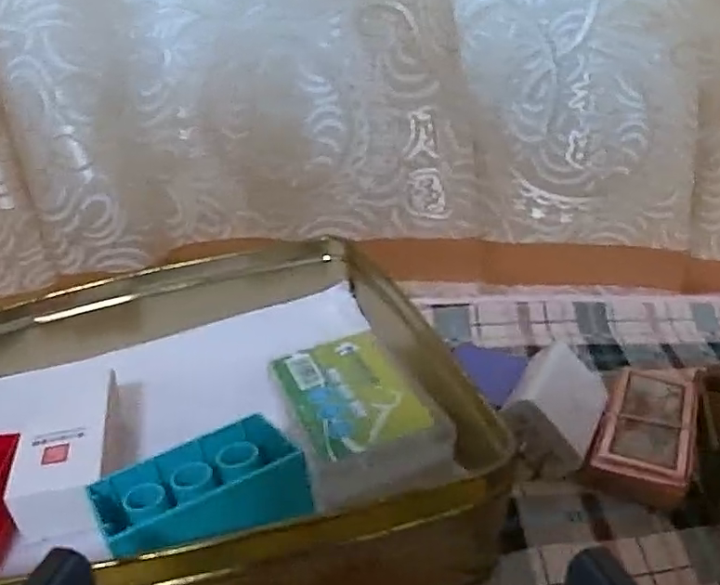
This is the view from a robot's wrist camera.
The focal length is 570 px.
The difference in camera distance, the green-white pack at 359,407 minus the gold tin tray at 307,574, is 69mm.
